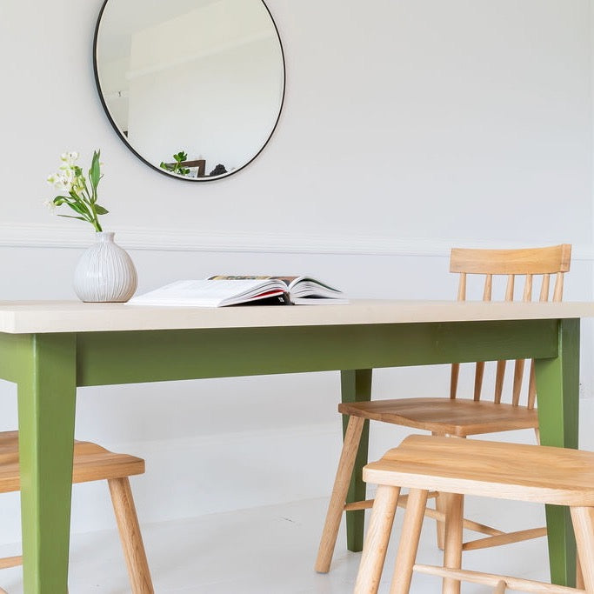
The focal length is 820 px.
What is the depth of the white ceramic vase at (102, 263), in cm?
169.8
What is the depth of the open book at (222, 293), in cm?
139.1
